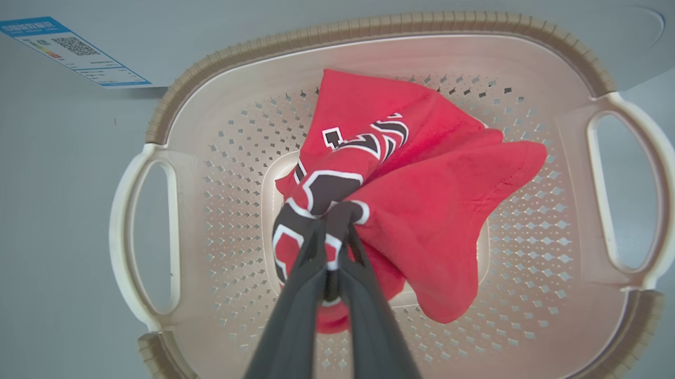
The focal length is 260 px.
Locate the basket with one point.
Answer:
(369,26)

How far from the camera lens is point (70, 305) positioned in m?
0.235

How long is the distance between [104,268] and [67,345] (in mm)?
82

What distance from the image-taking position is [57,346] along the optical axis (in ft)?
0.763

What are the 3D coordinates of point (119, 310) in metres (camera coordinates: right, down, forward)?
(-0.209, 0.104, 0.241)

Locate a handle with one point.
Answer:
[143, 237]

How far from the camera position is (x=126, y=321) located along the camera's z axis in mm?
242

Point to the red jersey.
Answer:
[422,210]

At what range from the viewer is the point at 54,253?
23.5 centimetres

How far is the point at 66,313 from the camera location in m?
0.234

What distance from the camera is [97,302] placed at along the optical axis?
0.238 meters

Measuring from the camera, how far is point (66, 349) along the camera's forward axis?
9.19 inches

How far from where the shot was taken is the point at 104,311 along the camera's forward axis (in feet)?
0.784

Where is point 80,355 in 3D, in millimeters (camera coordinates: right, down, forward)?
(-247, 147, 235)
